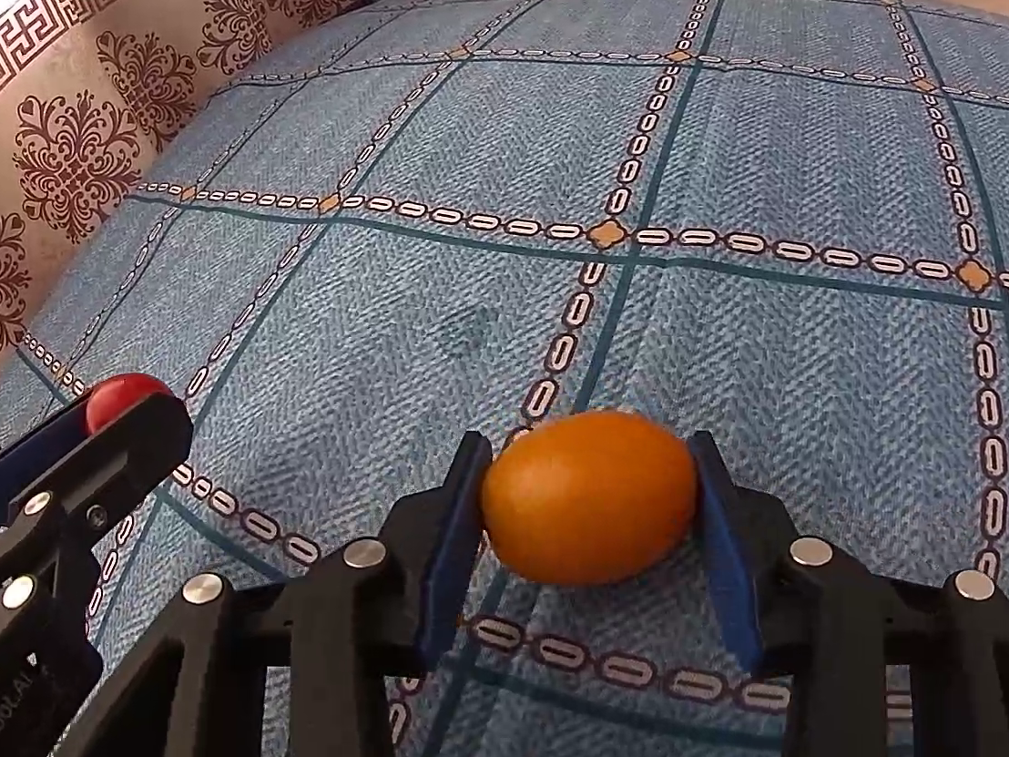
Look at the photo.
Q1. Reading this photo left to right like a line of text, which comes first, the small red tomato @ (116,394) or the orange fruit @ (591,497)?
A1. the small red tomato

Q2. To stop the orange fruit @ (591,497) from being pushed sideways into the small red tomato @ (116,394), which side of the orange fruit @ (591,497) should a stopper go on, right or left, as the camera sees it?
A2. left

